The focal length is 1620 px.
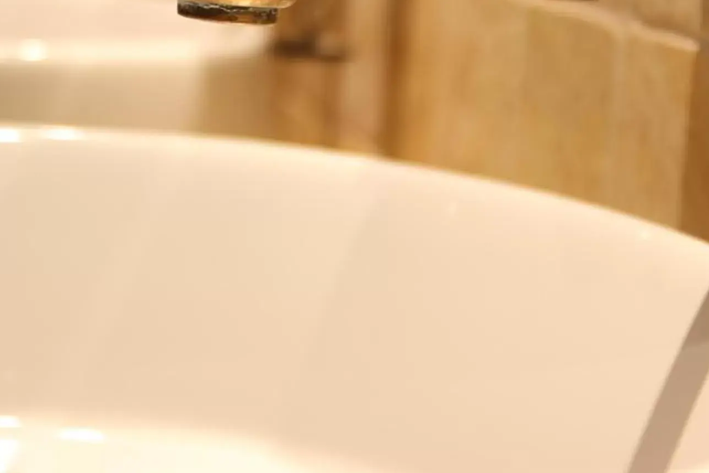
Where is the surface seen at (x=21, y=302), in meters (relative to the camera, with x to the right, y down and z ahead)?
(-0.12, 0.02, 0.57)

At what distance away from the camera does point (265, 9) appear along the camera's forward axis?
1.28 feet

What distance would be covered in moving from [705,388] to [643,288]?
46 mm

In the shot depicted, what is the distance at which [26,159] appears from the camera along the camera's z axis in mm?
565

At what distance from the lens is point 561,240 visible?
1.60 feet

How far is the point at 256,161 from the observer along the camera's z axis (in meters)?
0.56

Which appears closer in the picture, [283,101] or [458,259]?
[458,259]

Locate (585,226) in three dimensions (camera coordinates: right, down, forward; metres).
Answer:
(0.07, 0.00, 0.48)

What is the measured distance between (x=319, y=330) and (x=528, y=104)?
295 mm

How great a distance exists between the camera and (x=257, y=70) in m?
0.78

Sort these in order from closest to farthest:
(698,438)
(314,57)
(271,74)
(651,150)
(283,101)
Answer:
(698,438), (651,150), (271,74), (314,57), (283,101)

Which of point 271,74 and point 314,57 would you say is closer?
point 271,74

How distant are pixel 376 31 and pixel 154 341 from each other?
493mm

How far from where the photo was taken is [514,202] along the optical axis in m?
0.51

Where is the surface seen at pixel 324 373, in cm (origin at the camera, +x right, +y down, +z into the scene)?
(-1, 5, 55)

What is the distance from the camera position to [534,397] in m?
0.49

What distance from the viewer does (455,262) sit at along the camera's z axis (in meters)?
0.52

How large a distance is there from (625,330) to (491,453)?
7 centimetres

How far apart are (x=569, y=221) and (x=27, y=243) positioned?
19 cm

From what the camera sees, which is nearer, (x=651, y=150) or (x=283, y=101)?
(x=651, y=150)

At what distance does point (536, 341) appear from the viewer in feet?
1.60

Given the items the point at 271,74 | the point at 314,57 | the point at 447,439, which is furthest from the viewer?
the point at 314,57

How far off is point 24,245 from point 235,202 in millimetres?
76
